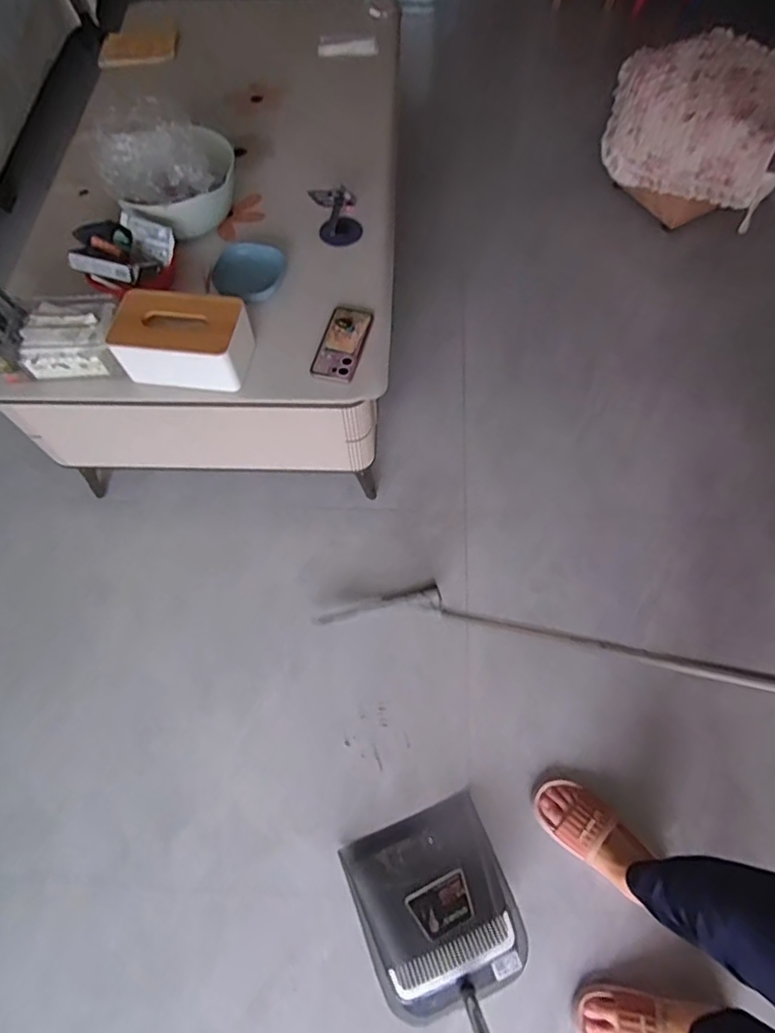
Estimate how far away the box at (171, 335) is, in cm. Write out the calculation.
Edges: (106, 335), (254, 349)
Actual size parallel to the image plane ≈ 25.6 cm
Apparent size = √((254 - 106)² + (349 - 335)²) = 149 px
Focal length ≈ 560 px
Depth = focal length · actual size / apparent size = 560 · 25.6 / 149 = 96.2 cm
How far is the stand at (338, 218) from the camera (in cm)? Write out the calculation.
Edges: (331, 189), (344, 247)
Actual size parallel to the image plane ≈ 12.1 cm
Apparent size = √((344 - 331)² + (247 - 189)²) = 59 px
Depth = focal length · actual size / apparent size = 560 · 12.1 / 59 = 114.8 cm
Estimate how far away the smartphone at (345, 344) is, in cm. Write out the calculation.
Edges: (354, 307), (328, 379)
Actual size parallel to the image plane ≈ 13.8 cm
Apparent size = √((354 - 328)² + (379 - 307)²) = 77 px
Depth = focal length · actual size / apparent size = 560 · 13.8 / 77 = 100.4 cm
